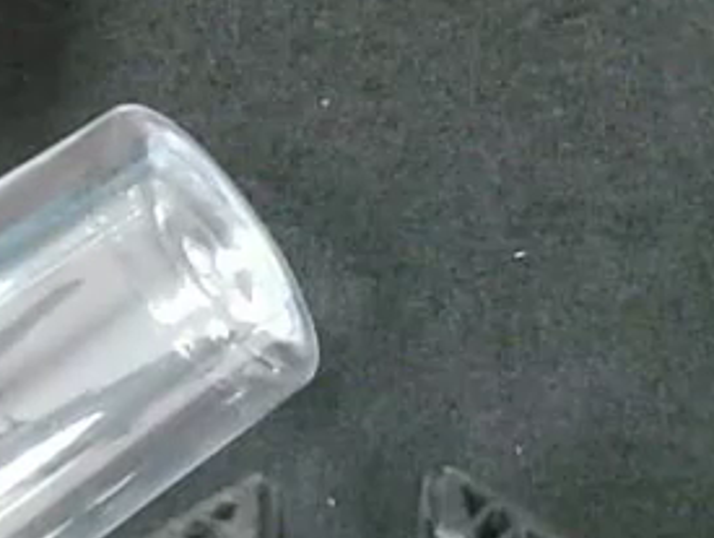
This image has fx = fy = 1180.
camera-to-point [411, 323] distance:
17 cm.
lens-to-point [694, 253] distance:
18 cm.
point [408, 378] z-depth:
17 cm.
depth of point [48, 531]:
16 cm.
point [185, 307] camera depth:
16 cm.
